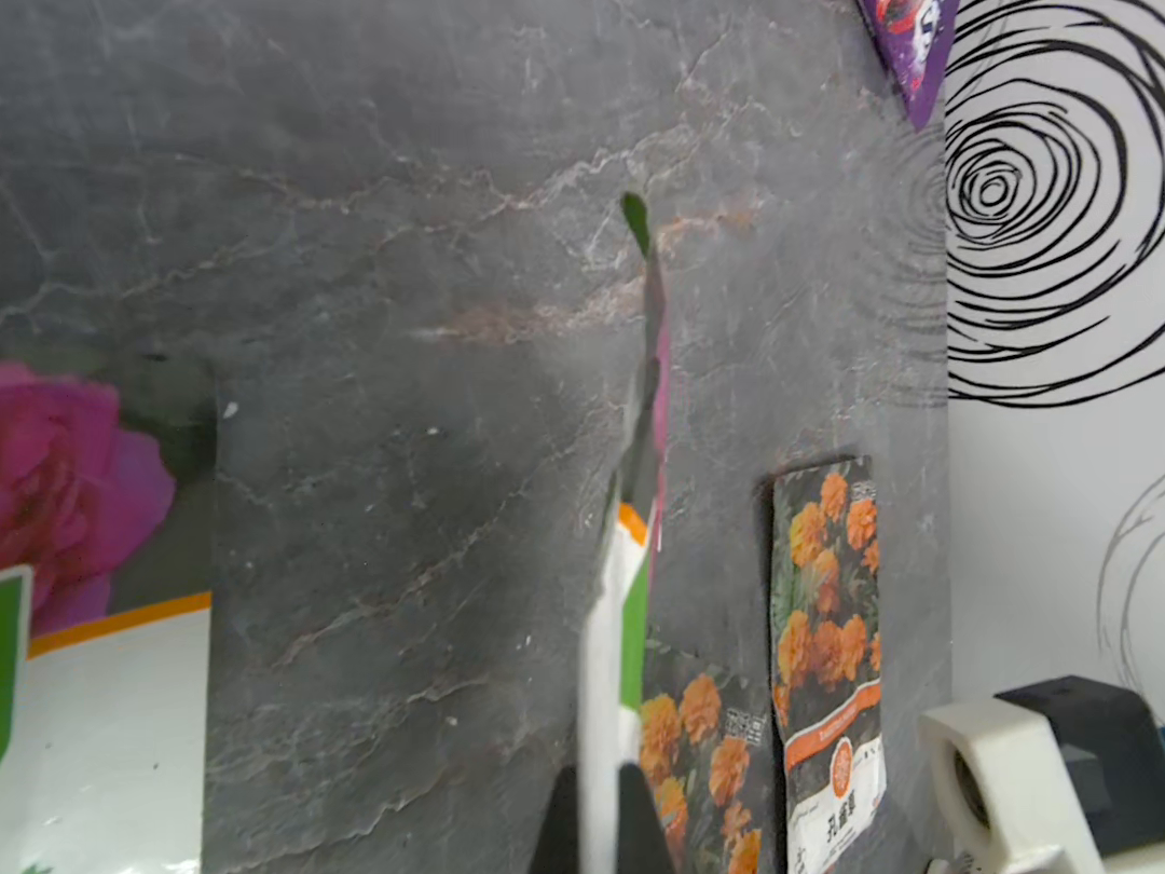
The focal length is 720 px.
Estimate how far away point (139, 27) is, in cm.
12.7
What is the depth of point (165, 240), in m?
0.129
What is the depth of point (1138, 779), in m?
0.167
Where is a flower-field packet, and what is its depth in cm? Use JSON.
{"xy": [828, 548], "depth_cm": 33.5}
